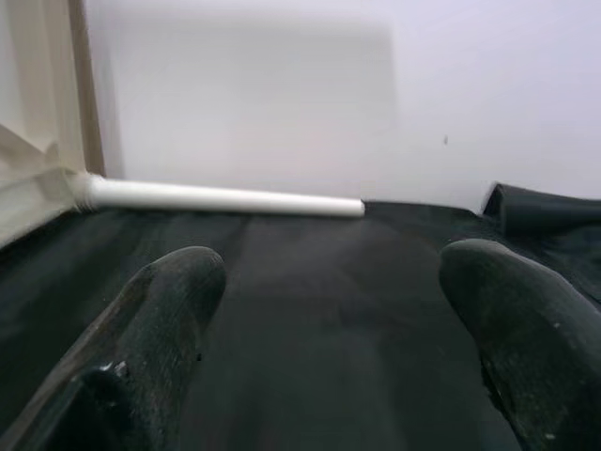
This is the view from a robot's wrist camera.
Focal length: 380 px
Point (x=45, y=48) appears at a camera distance of 41.0 cm.
The estimated depth of point (x=288, y=395) from the camera is 19.5 cm.
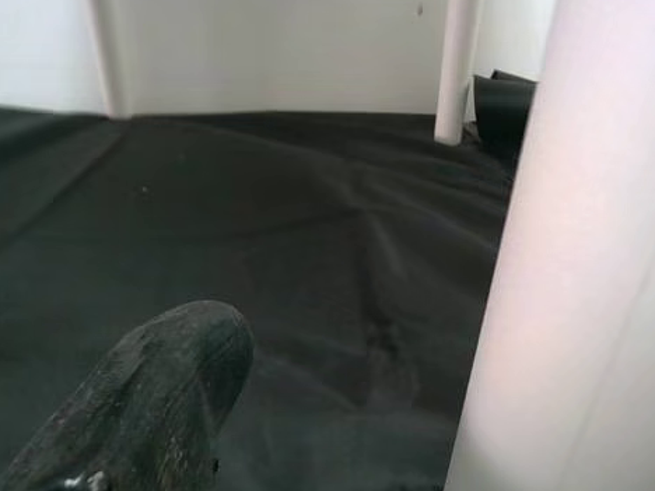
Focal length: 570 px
Point (x=234, y=241) appears at a camera distance of 30.7 cm.
The estimated depth of point (x=356, y=224) from the camera is 34.3 cm.
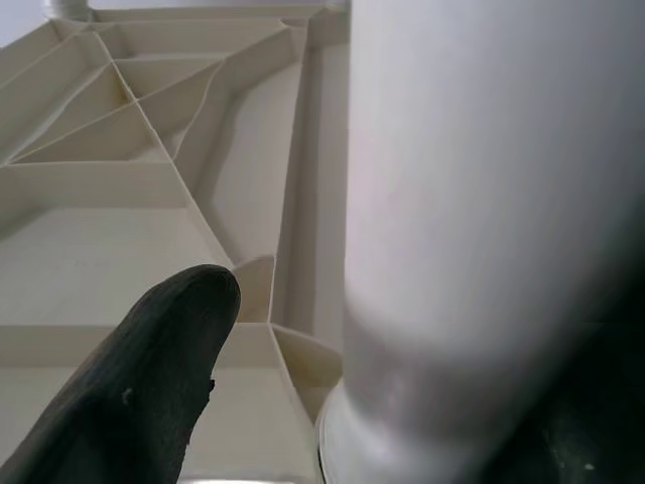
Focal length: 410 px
Point (x=617, y=91) appears at a camera distance of 5.0 cm.
The estimated depth of point (x=122, y=351) from the camera is 6.2 cm.
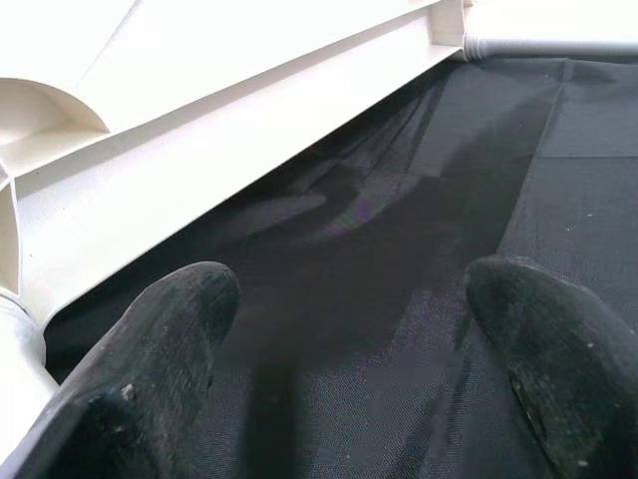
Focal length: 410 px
Point (x=340, y=404) appears at a camera distance of 13.3 cm.
The estimated depth of point (x=16, y=231) from the camera is 11.8 cm.
